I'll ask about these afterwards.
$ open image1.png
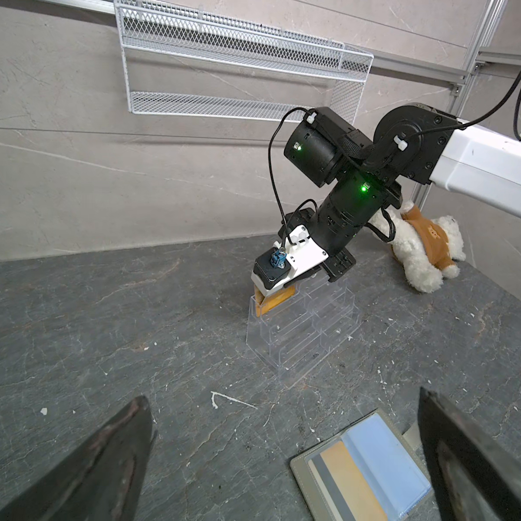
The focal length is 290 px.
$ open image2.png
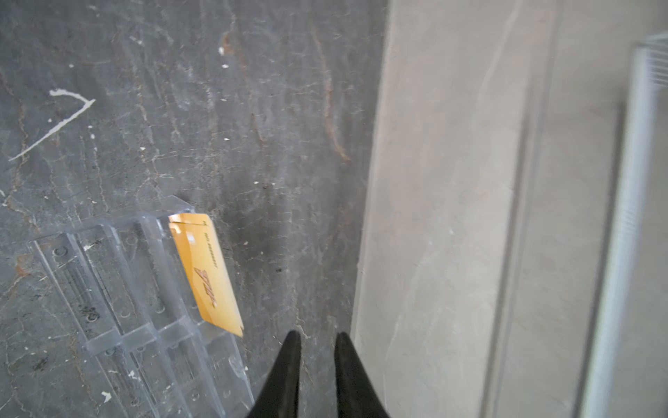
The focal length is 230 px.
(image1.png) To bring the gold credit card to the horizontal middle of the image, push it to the left.
